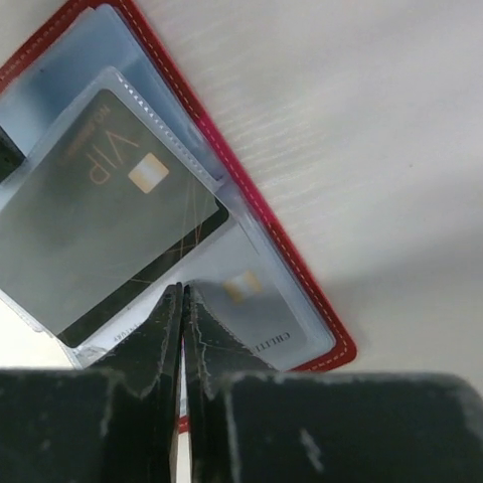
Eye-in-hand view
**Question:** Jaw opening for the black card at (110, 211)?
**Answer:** 56 millimetres

